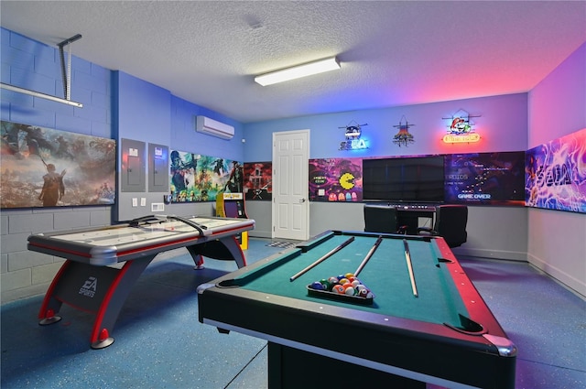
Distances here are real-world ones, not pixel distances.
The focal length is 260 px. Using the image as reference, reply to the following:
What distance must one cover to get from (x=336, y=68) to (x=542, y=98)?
126 inches

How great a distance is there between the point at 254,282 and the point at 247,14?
97.8 inches

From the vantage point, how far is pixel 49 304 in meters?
2.43

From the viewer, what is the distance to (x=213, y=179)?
5738 millimetres

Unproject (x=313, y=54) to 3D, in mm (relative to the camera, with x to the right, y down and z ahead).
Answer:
(257, -1751, 3297)

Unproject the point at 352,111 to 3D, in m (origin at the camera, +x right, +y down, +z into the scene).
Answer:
(1.27, -1.79, 5.67)

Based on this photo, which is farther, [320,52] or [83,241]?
[320,52]

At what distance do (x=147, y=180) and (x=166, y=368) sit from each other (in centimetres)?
311

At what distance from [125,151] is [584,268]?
593cm

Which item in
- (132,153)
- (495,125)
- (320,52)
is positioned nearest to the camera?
(320,52)

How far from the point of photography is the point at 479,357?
0.72 metres

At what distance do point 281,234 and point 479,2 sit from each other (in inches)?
204

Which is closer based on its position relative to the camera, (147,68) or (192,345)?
(192,345)

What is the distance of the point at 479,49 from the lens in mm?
3111

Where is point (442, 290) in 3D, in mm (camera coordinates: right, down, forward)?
(719, 462, 1267)

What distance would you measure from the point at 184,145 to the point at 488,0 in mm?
4719

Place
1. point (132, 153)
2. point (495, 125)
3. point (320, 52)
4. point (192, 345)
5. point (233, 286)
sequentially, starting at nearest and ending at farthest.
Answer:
1. point (233, 286)
2. point (192, 345)
3. point (320, 52)
4. point (132, 153)
5. point (495, 125)

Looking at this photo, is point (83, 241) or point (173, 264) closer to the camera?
point (83, 241)

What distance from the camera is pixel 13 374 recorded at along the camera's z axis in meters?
1.73

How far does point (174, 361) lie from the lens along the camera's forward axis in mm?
1868

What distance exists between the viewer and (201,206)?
17.7ft

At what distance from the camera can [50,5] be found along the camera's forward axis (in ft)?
7.89

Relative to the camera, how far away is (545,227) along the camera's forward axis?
388 cm
